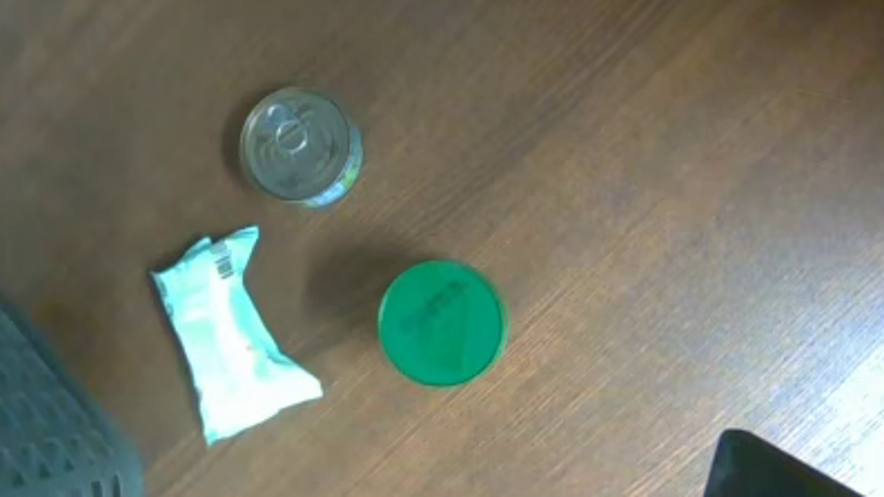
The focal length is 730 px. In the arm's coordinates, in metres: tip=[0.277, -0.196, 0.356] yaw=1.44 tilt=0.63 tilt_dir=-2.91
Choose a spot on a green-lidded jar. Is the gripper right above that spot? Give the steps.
Green-lidded jar: at (444, 319)
Spot straight below the gripper: (486, 358)
Offset right in the image ≈ -0.021 m
Offset up in the image ≈ 0.019 m
Image right, in the arm's axes = (cos(yaw), sin(yaw)) = (cos(1.44), sin(1.44)) = (0.130, 0.991)
Image up, in the arm's axes = (-sin(yaw), cos(yaw)) = (-0.991, 0.130)
Move = offset right × image right + offset up × image up = -0.021 × (0.130, 0.991) + 0.019 × (-0.991, 0.130) = (-0.022, -0.018) m
Goal = tip + move = (0.277, -0.196) + (-0.022, -0.018) = (0.255, -0.214) m
Distance to move = √((-0.022)² + (-0.018)²) = 0.028 m
Lined up (within 0.02 m)? 0.028 ≥ 0.02, so no
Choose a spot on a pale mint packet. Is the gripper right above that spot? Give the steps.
Pale mint packet: at (250, 382)
Spot straight below the gripper: (486, 358)
Offset right in the image ≈ -0.149 m
Offset up in the image ≈ -0.021 m
Image right, in the arm's axes = (cos(yaw), sin(yaw)) = (cos(1.44), sin(1.44)) = (0.130, 0.991)
Image up, in the arm's axes = (-sin(yaw), cos(yaw)) = (-0.991, 0.130)
Move = offset right × image right + offset up × image up = -0.149 × (0.130, 0.991) + (-0.021) × (-0.991, 0.130) = (0.001, -0.150) m
Goal = tip + move = (0.277, -0.196) + (0.001, -0.150) = (0.278, -0.346) m
Distance to move = √(0.001² + (-0.150)²) = 0.150 m
Lined up (within 0.02 m)? 0.150 ≥ 0.02, so no
